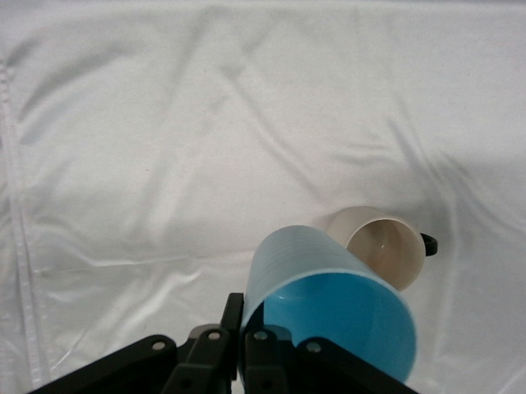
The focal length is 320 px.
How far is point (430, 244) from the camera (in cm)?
36.6
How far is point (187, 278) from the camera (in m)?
0.42
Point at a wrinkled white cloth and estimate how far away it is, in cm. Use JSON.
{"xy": [174, 131], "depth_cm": 39.6}
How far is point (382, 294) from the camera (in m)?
0.16
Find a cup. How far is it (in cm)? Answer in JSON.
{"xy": [382, 240], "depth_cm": 42.5}
